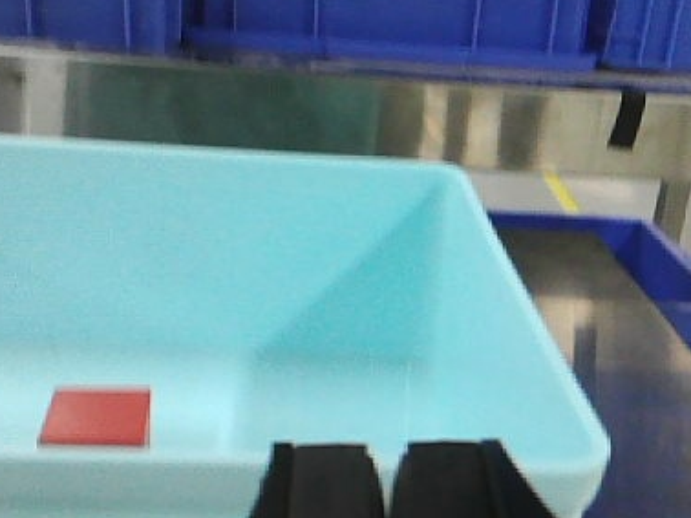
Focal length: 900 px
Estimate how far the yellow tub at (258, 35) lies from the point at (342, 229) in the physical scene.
can't see any yellow tub

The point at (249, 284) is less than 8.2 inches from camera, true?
no

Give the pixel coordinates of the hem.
hem not visible

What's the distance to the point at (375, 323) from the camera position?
17.7 inches

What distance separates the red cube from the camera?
13.1 inches

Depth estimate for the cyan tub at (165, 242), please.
16.9 inches

